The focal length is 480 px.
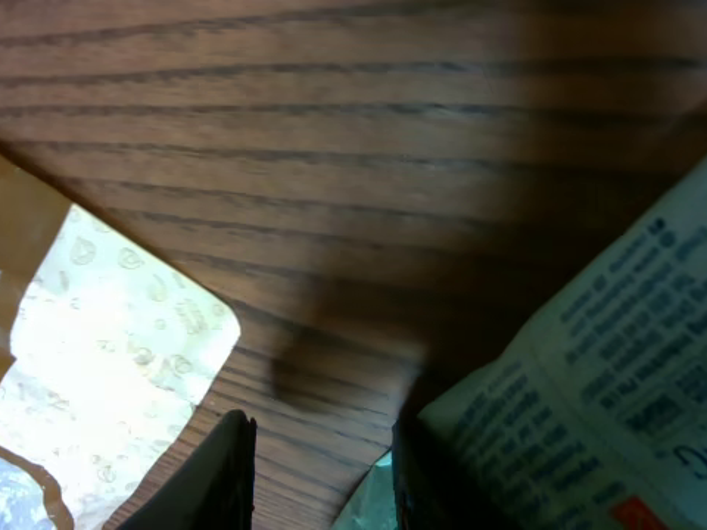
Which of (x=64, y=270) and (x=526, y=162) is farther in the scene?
(x=64, y=270)

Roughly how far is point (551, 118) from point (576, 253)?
2.1cm

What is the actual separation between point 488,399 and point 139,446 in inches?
3.61

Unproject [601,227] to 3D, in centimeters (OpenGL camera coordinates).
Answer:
(3.6, 0.6, -7.1)

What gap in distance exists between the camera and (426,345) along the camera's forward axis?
8.8cm

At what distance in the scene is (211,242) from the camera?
9.4 centimetres

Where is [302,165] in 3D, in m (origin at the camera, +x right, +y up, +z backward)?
(-0.009, 0.017, -0.082)

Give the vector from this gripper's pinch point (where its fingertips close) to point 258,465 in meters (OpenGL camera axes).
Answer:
(-0.019, -0.014, -0.020)

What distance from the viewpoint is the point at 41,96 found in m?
0.093

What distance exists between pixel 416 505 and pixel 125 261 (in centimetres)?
7.5

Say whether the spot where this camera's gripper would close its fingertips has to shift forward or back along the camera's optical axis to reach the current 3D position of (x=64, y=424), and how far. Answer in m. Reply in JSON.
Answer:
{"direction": "forward", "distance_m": 0.026}

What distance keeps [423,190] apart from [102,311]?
76 millimetres

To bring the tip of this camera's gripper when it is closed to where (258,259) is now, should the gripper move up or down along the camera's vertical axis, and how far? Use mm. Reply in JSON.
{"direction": "up", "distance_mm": 35}

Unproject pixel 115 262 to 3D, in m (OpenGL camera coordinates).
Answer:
(-0.051, 0.000, -0.101)

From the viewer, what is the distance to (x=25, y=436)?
0.405ft

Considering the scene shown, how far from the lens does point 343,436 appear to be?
0.103m

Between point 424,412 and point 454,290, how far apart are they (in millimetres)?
26

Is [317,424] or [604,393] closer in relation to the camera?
[604,393]

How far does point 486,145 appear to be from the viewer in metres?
0.071

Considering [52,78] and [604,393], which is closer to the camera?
[604,393]

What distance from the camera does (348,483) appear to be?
0.353 ft

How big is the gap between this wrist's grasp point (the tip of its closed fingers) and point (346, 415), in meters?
0.006

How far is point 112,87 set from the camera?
8.7cm

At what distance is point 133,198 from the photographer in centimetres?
9.6

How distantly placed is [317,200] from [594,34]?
47mm
